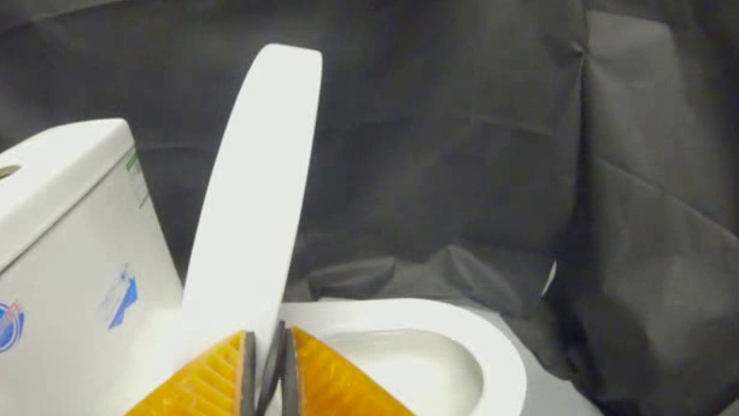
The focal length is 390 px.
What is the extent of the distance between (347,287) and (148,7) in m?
1.085

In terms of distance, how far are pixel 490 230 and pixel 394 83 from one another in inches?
23.20

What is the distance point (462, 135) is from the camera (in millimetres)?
1016

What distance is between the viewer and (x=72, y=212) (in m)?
0.272

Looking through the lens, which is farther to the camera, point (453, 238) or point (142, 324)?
point (453, 238)

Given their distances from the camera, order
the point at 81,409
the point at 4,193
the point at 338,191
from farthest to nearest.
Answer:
1. the point at 338,191
2. the point at 81,409
3. the point at 4,193

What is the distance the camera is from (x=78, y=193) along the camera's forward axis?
28.1 cm

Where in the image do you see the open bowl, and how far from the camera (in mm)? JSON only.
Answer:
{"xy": [440, 363], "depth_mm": 567}

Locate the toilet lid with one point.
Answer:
[259,200]

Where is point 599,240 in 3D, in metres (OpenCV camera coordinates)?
(0.697, 0.121, 0.995)

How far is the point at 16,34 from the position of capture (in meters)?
0.532

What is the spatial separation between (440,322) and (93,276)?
18.56 inches

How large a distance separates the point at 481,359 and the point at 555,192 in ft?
2.423

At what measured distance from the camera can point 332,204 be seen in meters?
1.091

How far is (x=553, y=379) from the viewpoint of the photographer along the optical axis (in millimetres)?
848

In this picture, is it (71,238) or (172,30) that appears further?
(172,30)

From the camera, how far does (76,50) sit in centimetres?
62.6

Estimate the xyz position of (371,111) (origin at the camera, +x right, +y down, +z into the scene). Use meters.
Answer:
(0.013, -0.269, 0.933)

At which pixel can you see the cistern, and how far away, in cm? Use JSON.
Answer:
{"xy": [18, 248], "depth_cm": 18.7}

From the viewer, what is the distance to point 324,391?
0.345 ft
